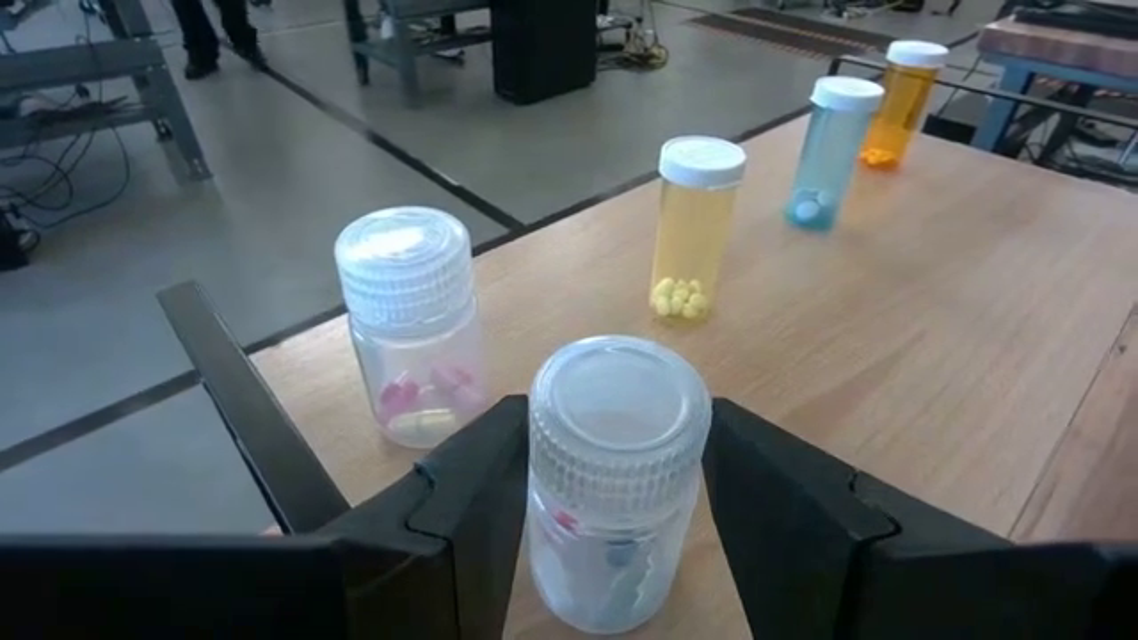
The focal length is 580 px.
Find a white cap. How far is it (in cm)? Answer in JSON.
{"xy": [701, 159], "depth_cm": 17.7}
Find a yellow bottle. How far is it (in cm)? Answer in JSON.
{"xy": [914, 56], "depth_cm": 28.3}
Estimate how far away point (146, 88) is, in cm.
231.4
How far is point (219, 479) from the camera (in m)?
1.269
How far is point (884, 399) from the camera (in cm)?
18.7
